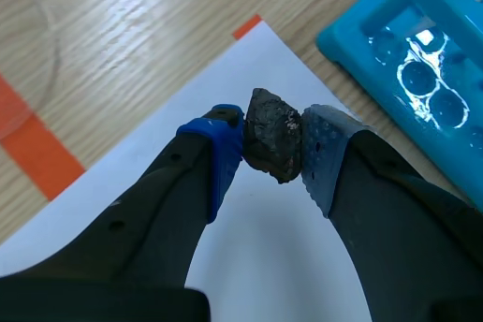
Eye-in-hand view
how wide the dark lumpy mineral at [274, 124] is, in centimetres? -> 2.2 cm or so.
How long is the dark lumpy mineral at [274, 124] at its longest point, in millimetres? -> Maybe 32 mm.
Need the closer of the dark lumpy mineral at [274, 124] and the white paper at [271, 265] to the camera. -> The dark lumpy mineral sits closer.
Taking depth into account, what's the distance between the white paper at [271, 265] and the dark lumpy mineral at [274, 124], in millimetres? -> Approximately 70 mm.
